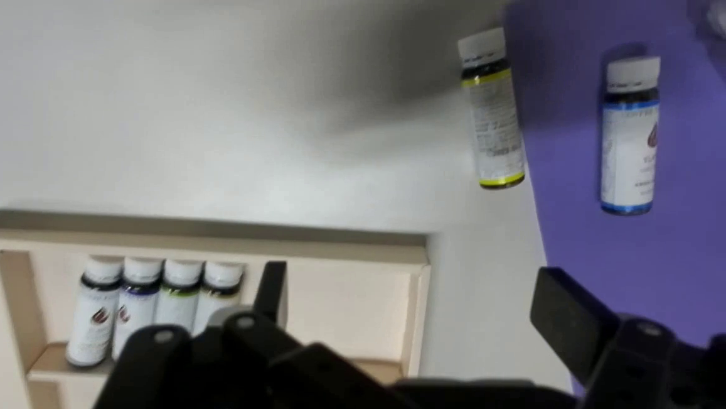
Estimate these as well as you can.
what depth is the yellow-banded bottle located at 496,128 at
=> Looks like 0.235 m.
Whats the length of the blue-banded bottle located at 629,154
=> I'd put the blue-banded bottle located at 629,154 at 0.079 m.
